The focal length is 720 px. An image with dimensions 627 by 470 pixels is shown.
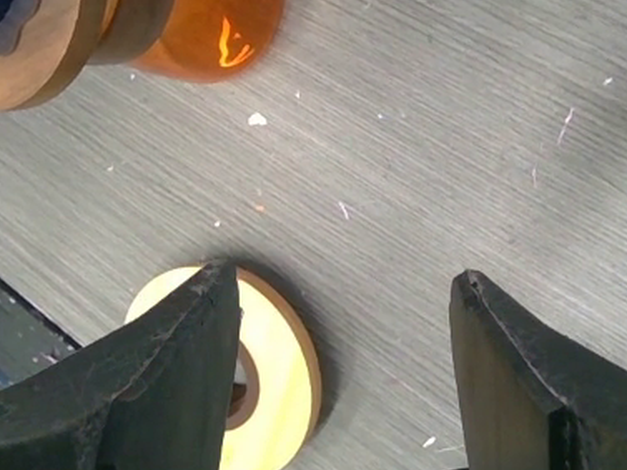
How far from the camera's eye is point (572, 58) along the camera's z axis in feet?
0.962

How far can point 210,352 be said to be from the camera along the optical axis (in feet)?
0.400

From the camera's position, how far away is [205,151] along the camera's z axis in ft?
1.278

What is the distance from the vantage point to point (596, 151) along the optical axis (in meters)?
0.297

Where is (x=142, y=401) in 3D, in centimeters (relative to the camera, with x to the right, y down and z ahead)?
(-2.0, 1.9, 8.6)

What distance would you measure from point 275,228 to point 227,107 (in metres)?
0.068

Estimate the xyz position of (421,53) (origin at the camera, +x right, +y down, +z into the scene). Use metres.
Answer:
(0.050, -0.083, 0.323)

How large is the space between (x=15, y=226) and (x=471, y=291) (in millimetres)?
405

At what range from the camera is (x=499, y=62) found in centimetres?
30.8

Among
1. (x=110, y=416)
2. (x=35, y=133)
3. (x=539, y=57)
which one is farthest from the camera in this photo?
(x=35, y=133)

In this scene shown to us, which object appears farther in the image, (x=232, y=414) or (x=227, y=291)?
(x=232, y=414)

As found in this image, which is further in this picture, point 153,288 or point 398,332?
point 153,288

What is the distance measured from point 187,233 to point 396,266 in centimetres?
12.5

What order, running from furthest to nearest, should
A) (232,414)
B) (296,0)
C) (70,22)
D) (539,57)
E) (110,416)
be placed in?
1. (232,414)
2. (296,0)
3. (539,57)
4. (70,22)
5. (110,416)

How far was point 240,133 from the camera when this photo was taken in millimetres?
377

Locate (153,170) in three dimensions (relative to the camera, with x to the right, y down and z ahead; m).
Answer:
(-0.089, -0.037, 0.409)

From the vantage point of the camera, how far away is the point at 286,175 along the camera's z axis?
1.214ft

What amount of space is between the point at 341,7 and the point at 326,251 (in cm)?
12.1

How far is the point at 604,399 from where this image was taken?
0.259 ft

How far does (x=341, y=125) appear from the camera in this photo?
0.349 metres

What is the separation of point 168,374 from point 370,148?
26.1 centimetres

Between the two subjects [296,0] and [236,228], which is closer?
[296,0]
